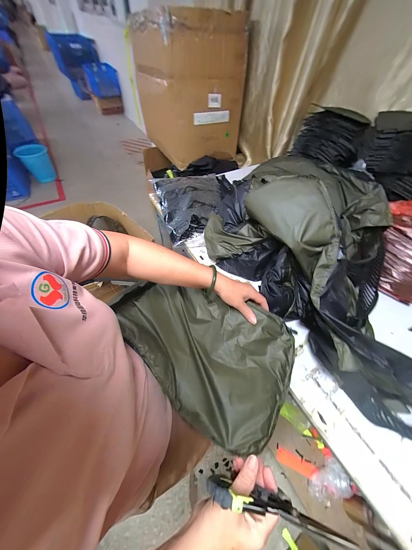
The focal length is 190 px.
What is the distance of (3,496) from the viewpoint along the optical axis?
0.422 ft

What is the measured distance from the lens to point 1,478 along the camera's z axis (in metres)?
0.131

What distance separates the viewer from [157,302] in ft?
1.735

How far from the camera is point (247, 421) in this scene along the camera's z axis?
0.317 m

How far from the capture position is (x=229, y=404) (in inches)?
13.18

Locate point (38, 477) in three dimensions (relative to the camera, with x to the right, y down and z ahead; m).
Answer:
(-0.127, 0.154, 0.146)

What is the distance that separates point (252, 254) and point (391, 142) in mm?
576

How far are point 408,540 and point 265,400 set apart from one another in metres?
0.273

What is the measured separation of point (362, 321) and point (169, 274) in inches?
16.15

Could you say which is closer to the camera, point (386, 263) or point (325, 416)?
point (325, 416)

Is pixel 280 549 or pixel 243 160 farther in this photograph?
pixel 243 160

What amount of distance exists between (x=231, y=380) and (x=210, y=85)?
120.6 cm

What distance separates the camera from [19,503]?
13.2cm

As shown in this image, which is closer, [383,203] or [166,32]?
[383,203]

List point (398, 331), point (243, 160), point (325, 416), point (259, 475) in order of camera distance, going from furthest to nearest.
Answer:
1. point (243, 160)
2. point (398, 331)
3. point (325, 416)
4. point (259, 475)

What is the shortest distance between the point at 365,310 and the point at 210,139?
3.605ft

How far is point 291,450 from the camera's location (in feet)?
2.462

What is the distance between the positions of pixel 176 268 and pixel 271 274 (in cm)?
23.2

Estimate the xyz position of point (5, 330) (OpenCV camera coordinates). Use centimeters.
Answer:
(-16.9, 4.7, 16.4)

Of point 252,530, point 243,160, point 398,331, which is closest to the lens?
point 252,530

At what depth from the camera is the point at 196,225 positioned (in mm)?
672

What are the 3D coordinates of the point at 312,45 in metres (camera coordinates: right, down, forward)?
(0.417, -0.892, 0.738)

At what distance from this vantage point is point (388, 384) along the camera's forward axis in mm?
359
